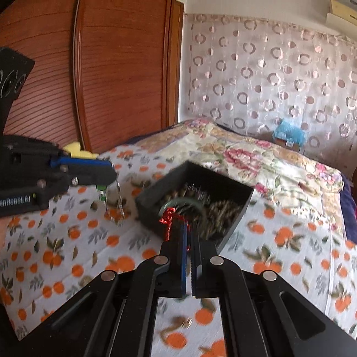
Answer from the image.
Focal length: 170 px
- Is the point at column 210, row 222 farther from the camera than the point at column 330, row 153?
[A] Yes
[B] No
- B
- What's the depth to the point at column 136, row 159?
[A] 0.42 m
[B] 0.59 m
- A
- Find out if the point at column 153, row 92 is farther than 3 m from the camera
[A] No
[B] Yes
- A
